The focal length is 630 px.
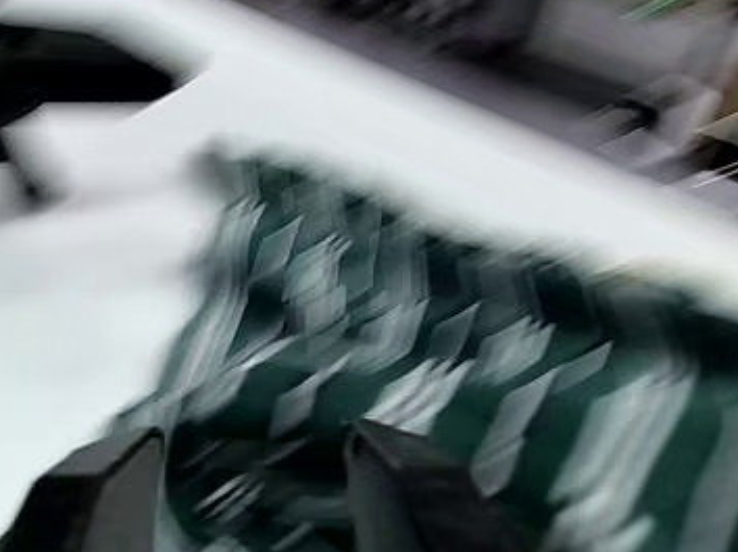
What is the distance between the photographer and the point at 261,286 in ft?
0.875

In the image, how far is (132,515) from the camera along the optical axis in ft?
0.240

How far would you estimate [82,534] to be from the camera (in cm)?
6.0

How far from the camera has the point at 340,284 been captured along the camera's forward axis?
275 mm

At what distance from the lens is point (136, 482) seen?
76 millimetres

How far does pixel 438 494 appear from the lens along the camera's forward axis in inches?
2.80

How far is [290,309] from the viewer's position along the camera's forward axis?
0.255 m

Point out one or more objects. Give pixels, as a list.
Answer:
- striped cloth (511,407)

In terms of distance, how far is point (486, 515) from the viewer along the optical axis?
2.68 inches
